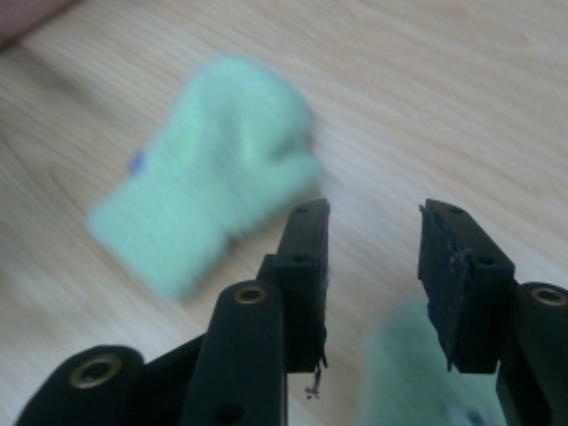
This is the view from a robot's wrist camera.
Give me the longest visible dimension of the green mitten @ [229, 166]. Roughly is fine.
About 108 millimetres
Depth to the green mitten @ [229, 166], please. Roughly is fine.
About 171 millimetres
